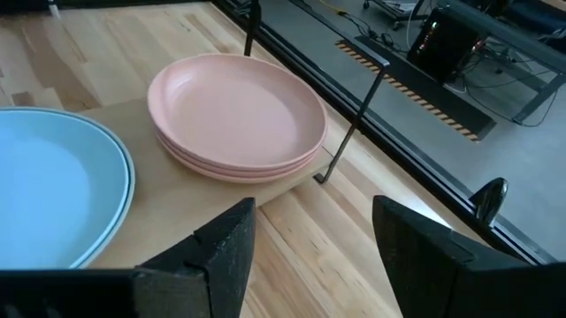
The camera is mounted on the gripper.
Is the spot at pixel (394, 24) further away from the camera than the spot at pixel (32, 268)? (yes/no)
yes

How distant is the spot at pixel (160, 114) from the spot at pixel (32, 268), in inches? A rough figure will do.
6 in

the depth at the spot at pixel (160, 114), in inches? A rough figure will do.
11 in

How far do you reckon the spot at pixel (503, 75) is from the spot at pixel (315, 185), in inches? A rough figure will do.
150 in

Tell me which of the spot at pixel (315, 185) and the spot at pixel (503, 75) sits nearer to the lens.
the spot at pixel (315, 185)

